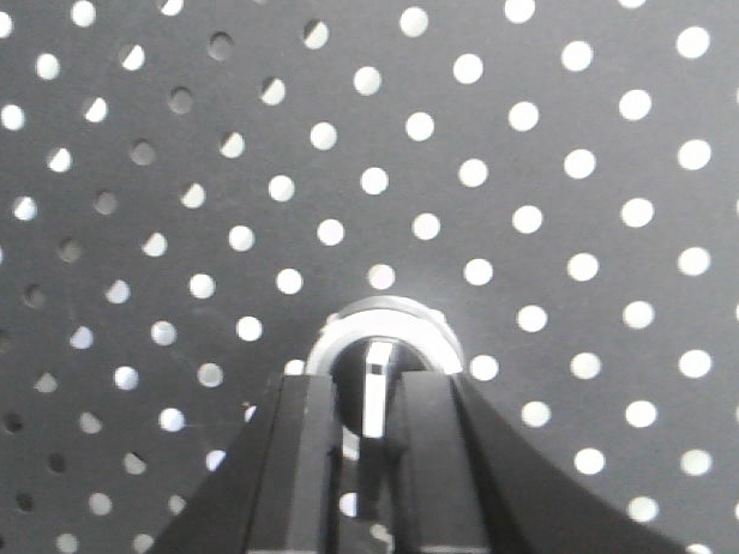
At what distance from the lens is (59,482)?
0.560ft

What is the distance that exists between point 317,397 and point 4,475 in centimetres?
12.3

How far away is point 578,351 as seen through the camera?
0.148 m

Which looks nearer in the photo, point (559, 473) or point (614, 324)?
point (559, 473)

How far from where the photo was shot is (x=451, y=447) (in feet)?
0.296

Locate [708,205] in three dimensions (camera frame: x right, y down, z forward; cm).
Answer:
(7.9, -1.7, 13.9)

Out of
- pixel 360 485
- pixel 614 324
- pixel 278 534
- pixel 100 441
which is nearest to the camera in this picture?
pixel 278 534

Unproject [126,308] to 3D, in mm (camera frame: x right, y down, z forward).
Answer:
(-66, 9, 163)

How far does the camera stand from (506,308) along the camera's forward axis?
149 mm

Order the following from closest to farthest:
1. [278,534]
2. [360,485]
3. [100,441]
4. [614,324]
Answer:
[278,534], [360,485], [614,324], [100,441]

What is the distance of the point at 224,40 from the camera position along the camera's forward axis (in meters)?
0.147

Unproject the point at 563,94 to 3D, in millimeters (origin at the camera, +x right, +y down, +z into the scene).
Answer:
(45, -43, 139)

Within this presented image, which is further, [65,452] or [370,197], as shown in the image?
[65,452]

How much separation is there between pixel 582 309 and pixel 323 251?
66mm

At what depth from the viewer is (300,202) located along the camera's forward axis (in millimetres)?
151

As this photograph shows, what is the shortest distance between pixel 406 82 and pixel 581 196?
50 mm

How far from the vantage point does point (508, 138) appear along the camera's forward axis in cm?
14.2

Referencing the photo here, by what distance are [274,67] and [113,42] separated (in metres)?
0.041

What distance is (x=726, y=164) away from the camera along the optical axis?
0.137 m

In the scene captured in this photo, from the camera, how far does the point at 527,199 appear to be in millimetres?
144

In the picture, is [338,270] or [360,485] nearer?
[360,485]

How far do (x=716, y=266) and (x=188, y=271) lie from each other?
131 millimetres
